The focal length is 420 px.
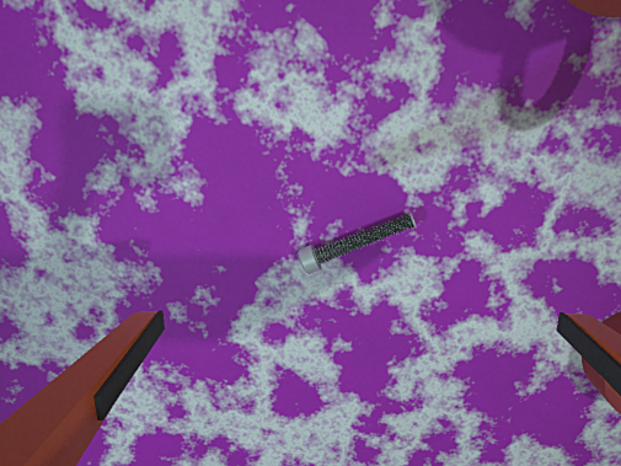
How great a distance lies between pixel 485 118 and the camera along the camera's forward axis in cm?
17.7

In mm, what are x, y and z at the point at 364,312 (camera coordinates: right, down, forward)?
(28, 40, 212)

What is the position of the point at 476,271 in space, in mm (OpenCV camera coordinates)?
(81, 18, 201)

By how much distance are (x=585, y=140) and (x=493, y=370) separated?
0.404ft

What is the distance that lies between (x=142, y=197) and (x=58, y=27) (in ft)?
0.253

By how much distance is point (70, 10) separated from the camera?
6.69 inches

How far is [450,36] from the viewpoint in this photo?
0.166 meters

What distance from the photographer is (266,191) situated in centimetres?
19.3

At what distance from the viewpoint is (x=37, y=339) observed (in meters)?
0.225

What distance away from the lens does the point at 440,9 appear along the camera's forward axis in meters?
0.163

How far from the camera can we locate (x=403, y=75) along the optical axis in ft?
0.566

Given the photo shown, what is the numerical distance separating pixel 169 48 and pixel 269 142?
2.22 inches

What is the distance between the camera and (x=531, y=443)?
23.5 centimetres

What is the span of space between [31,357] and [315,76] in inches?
8.09

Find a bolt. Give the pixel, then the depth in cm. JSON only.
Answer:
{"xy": [352, 242], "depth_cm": 18.9}
